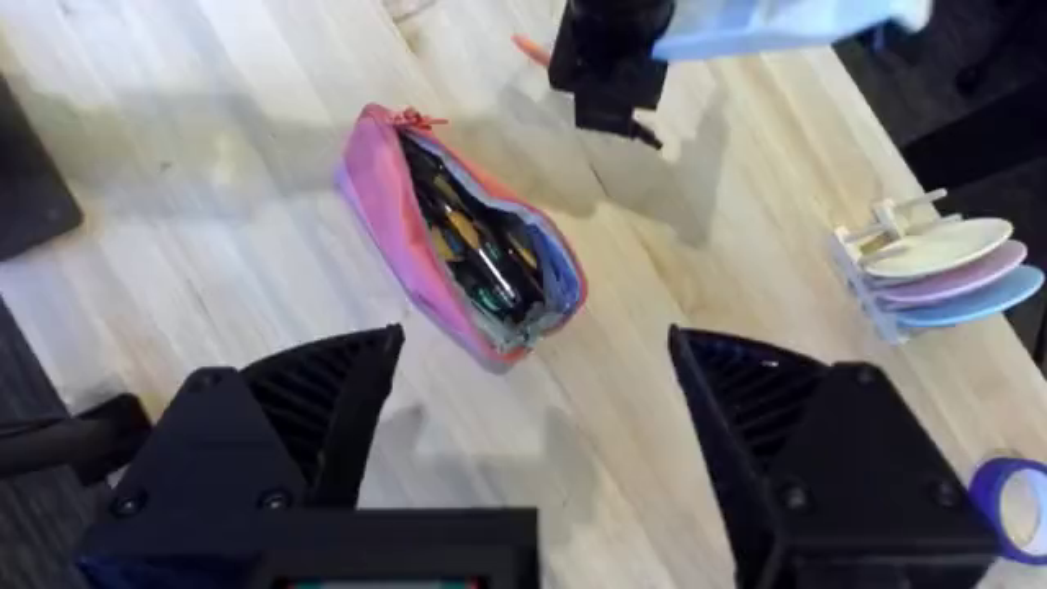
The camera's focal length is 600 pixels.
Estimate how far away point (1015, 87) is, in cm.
184.7
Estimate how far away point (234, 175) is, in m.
0.477
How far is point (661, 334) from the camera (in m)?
0.536
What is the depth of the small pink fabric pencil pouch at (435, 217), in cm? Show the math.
True size ≈ 21.8 cm
Opposite edges: (350, 137), (555, 330)
Size in pixels = √((555 − 350)² + (330 − 137)²) = 282 px
Distance = focal length × true size / size in pixels = 600 × 21.8 / 282 = 46.4 cm
